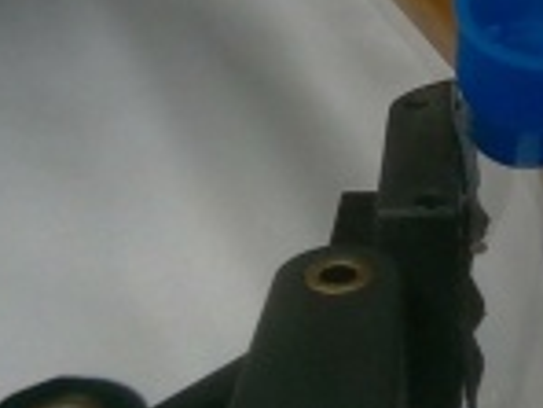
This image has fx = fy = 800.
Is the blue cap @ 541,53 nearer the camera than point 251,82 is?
yes

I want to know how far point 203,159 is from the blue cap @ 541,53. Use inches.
7.4 in

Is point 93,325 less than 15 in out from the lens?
yes

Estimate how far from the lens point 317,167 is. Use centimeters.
24.0 cm

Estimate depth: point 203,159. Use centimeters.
24.6 cm

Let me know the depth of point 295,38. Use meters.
0.269 m

